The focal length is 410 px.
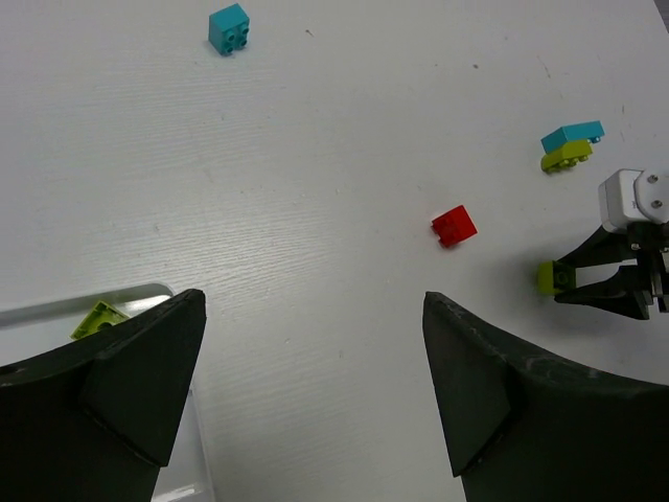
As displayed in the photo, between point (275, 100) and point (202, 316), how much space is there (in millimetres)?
304

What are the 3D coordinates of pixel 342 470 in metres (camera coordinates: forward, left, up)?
(0.341, -0.013, -0.180)

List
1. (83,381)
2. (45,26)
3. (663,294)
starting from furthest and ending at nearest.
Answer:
1. (45,26)
2. (663,294)
3. (83,381)

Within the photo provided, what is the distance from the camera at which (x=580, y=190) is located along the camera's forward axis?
0.495 metres

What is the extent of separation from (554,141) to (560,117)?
62 millimetres

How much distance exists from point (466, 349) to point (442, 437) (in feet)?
1.032

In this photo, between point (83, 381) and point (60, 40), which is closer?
point (83, 381)

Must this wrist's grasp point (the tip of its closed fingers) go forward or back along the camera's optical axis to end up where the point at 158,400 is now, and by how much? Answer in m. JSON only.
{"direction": "back", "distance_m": 0.039}

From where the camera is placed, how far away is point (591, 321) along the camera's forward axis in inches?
17.85

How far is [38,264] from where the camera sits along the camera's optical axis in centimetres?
31.0

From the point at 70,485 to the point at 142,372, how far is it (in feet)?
0.095

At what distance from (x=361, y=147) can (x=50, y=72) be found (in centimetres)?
28.3

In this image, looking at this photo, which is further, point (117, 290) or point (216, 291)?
point (216, 291)

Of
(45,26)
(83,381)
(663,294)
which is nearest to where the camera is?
(83,381)

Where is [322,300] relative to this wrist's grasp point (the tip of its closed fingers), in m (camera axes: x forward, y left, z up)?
(0.220, -0.002, -0.024)

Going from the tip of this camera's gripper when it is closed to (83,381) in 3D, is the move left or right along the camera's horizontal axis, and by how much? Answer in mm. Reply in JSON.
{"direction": "left", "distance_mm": 41}

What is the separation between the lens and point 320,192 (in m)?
0.393

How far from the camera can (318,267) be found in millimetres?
375

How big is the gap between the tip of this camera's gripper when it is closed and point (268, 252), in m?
0.221

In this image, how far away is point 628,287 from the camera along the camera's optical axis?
32.4cm

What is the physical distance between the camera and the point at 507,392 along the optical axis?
0.258ft

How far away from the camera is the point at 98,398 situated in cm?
8.2

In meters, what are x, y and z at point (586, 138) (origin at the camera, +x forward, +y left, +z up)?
(0.475, -0.304, 0.136)

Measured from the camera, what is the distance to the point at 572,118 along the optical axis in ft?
1.704

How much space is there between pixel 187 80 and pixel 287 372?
281 mm

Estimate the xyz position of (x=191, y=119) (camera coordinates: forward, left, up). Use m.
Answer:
(0.372, 0.123, 0.123)
